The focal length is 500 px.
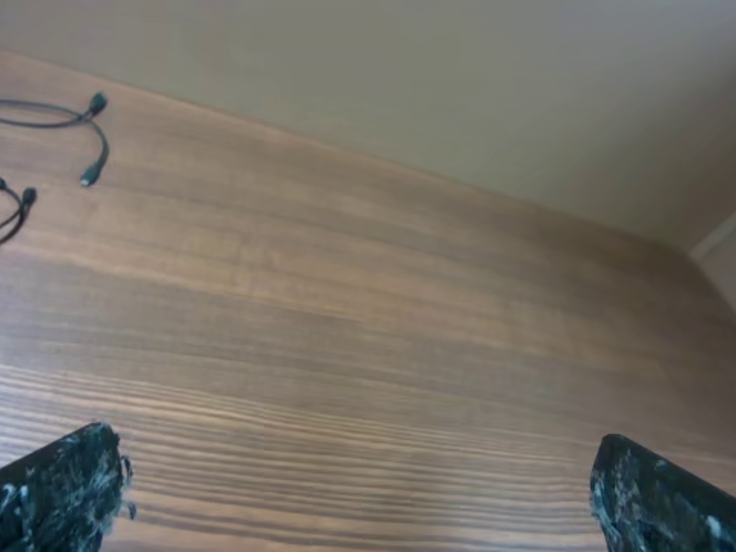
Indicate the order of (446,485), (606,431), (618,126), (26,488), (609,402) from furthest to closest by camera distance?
1. (618,126)
2. (609,402)
3. (606,431)
4. (446,485)
5. (26,488)

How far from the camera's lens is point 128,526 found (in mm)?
351

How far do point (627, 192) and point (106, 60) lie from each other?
93.1 cm

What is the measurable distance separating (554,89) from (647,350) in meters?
0.435

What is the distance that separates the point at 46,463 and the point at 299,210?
61.9 centimetres

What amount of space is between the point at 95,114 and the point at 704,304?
3.524 feet

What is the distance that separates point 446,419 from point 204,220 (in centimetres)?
36.3

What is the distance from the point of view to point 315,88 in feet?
2.530

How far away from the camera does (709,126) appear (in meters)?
0.872

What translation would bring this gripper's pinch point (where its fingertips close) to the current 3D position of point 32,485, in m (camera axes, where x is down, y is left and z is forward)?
(-0.004, 0.046, -0.025)

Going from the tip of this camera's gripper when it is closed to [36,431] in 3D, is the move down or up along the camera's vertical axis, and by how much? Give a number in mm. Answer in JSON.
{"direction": "down", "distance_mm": 84}

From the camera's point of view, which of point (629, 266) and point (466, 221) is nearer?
point (466, 221)

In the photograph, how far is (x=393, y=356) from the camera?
559mm

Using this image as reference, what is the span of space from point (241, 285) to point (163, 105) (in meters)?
0.365

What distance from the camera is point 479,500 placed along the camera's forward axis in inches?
18.56

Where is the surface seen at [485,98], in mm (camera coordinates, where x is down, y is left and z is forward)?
(-287, -189, 806)

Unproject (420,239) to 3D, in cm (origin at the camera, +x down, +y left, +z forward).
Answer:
(-5.3, -7.8, 74.0)

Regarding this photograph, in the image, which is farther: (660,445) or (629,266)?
(629,266)

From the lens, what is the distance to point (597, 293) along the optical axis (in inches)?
32.24

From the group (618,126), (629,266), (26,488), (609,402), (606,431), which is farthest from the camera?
(629,266)

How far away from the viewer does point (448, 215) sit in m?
0.816

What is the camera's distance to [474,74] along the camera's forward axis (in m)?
0.775

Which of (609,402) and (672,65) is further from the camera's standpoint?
(672,65)

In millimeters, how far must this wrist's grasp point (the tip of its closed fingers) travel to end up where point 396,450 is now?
405

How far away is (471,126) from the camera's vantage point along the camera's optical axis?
33.01 inches

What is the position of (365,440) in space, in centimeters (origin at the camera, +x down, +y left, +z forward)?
(15.7, 0.2, 47.2)

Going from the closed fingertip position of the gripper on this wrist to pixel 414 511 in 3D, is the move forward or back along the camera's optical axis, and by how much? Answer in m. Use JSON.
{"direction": "forward", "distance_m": 0.345}
